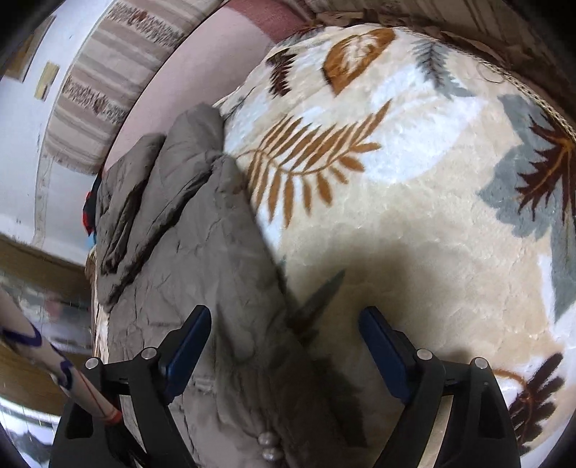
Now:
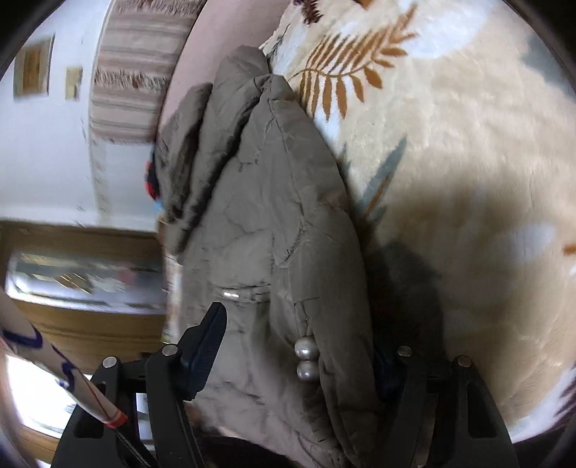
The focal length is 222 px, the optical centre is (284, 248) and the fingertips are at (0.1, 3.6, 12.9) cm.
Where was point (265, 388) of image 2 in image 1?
[217, 464]
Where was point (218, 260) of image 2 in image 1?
[153, 335]
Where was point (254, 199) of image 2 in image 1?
[194, 294]
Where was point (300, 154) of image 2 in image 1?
[246, 276]
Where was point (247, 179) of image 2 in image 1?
[186, 266]
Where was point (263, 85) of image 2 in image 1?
[213, 163]
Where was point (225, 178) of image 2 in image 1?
[162, 250]
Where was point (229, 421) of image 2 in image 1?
out of view
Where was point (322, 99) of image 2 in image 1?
[268, 195]
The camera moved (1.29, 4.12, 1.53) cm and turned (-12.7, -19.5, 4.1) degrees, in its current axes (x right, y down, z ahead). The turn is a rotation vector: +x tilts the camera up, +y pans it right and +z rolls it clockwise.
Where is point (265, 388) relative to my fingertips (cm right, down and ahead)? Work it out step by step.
Match in image 1: (217, 464)
Lens distortion: too large to triangulate
Depth by eye ≈ 11.0 cm
Right of the camera ≈ -1.1 cm
Down from the camera ≈ 8.1 cm
Offset = (right, down, depth) - fingertips = (-1.1, 8.1, 11.0) - (0.1, 3.6, 12.9) = (-1.2, 4.5, -1.9) cm
If I closed now, would that point be between the fingertips? no
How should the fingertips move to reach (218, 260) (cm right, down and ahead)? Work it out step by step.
Match in image 1: (153, 335)
Lens distortion: too large to triangulate
Depth by eye ≈ 22.9 cm
Right of the camera ≈ -7.0 cm
Down from the camera ≈ 1.3 cm
Offset = (right, down, depth) - fingertips = (-7.0, 1.3, 22.9) - (0.1, 3.6, 12.9) = (-7.1, -2.3, 10.0) cm
If I closed now, would that point be between the fingertips? no
